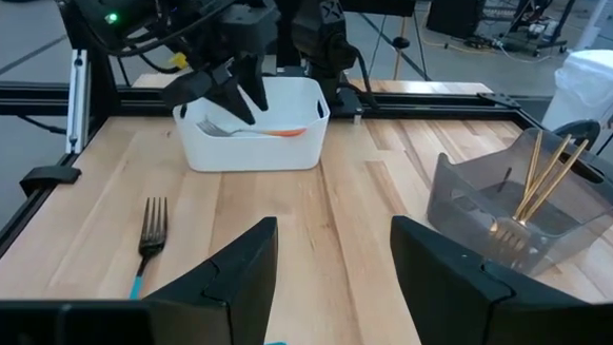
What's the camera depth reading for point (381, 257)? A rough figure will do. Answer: 357 millimeters.
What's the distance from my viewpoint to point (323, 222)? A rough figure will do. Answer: 393 millimeters.
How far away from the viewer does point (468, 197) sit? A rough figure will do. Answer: 344 millimeters.
